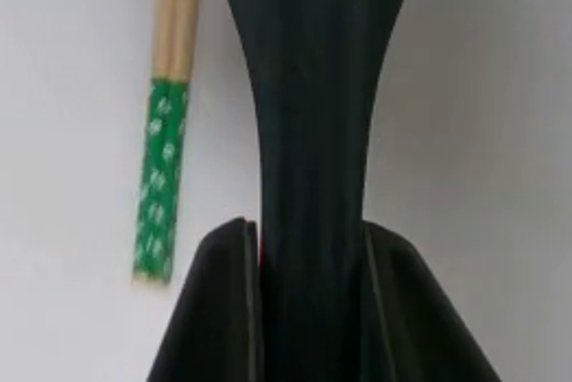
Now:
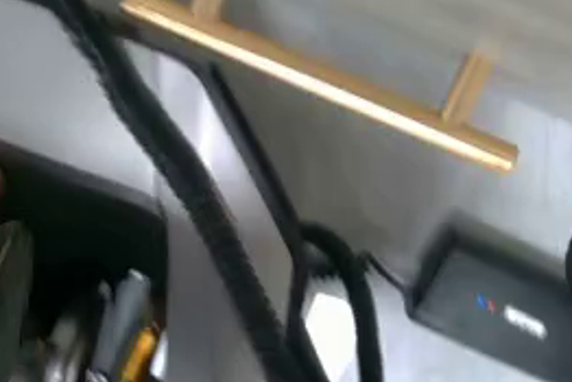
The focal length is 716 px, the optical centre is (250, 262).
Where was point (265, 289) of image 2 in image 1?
out of view
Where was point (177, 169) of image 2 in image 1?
out of view
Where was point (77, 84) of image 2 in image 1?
out of view
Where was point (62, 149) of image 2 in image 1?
out of view
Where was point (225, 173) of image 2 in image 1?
out of view
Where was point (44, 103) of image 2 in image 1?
out of view
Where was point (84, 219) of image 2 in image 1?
out of view
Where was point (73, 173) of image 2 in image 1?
out of view
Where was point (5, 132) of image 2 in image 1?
out of view
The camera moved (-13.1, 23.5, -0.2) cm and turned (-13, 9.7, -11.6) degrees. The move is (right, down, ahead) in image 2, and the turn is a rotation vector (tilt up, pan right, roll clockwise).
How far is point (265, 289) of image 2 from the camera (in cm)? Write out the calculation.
In image 1: out of view, so can't triangulate
Depth ≈ 50.5 cm
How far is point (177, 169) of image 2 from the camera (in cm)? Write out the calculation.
In image 1: out of view, so can't triangulate
Depth ≈ 46.8 cm
